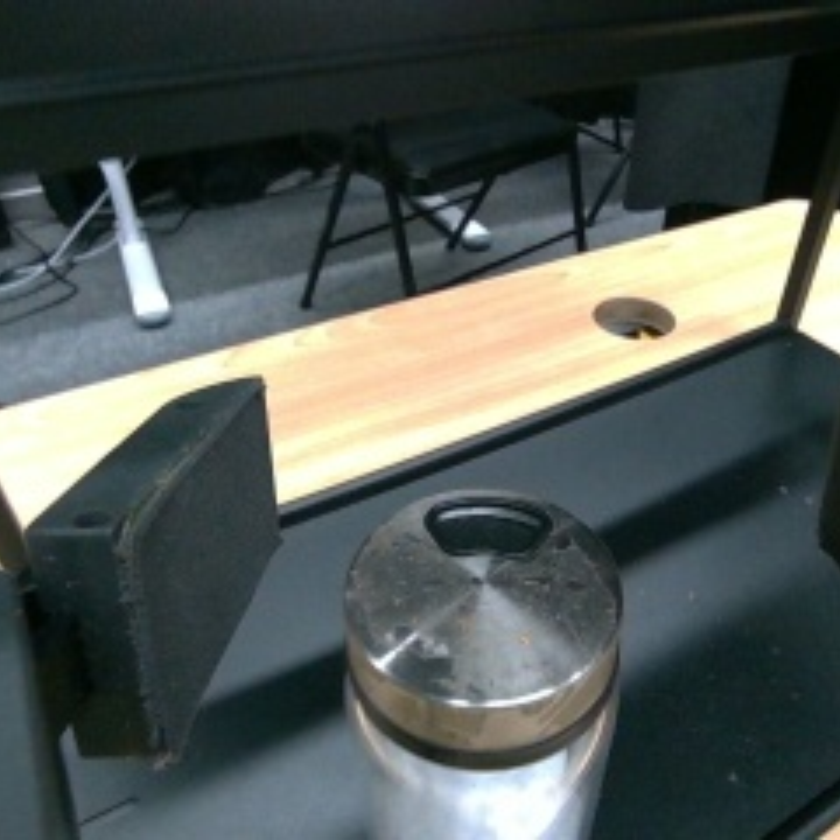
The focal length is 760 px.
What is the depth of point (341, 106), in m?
0.217
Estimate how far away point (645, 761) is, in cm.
22.9
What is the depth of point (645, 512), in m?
0.313
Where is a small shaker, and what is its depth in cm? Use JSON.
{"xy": [484, 652], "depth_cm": 13.4}
